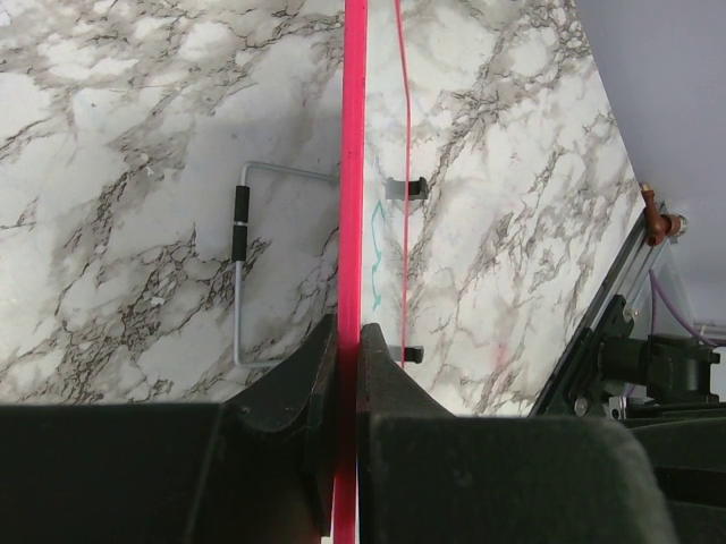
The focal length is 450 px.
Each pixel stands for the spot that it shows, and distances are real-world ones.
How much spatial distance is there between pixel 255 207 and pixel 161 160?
0.07 meters

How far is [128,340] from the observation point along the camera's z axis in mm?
287

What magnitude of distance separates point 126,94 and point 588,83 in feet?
1.95

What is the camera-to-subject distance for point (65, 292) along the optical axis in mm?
266

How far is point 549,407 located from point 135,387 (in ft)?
1.65

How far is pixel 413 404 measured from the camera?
0.264ft

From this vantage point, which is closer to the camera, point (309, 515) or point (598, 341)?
point (309, 515)

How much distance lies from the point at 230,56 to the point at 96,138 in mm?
113

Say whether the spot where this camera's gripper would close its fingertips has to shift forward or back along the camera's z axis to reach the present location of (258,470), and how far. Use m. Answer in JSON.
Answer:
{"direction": "back", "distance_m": 0.108}

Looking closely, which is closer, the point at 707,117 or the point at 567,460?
the point at 567,460

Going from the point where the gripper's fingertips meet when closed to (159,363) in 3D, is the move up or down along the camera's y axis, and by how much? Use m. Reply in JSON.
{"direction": "down", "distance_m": 0.039}

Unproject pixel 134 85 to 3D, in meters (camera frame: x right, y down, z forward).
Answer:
(-0.151, -0.125, 0.286)

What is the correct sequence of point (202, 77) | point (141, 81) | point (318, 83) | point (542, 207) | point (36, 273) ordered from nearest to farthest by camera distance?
point (36, 273) → point (141, 81) → point (202, 77) → point (318, 83) → point (542, 207)

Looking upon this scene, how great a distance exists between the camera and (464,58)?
47.0 cm

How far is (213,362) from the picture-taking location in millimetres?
320

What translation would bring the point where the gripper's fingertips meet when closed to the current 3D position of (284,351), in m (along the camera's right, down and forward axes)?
(-0.059, 0.040, 0.204)

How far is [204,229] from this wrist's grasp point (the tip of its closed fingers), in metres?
0.20

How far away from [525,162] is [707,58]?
0.29m

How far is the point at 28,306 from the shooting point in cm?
25.6

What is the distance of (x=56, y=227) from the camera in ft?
0.86

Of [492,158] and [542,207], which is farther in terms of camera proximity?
[542,207]

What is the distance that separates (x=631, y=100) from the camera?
661 millimetres

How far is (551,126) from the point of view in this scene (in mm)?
567

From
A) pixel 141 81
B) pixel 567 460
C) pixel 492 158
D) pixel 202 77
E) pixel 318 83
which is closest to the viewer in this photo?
pixel 567 460

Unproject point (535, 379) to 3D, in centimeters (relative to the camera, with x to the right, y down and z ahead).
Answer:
(21.4, 12.8, 55.7)

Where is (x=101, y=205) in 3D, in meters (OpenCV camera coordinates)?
(-0.166, -0.045, 0.276)

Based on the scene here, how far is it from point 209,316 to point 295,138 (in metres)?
0.15
